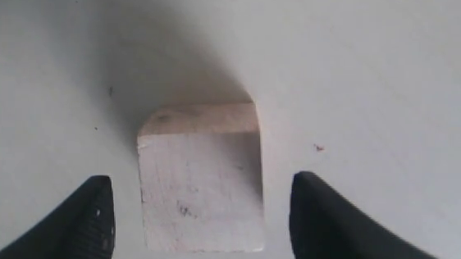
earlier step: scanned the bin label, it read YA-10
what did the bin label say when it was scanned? it read YA-10
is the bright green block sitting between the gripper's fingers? the block between the fingers is actually a pale pinkish white, not bright green.
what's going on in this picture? a wrist camera looks down at a pale, scuffed block on a light grey surface, with two dark gripper fingers on either side of it.
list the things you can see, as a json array ["block", "left gripper finger", "right gripper finger", "light grey surface"]
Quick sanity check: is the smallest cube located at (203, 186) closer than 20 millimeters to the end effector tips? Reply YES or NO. YES
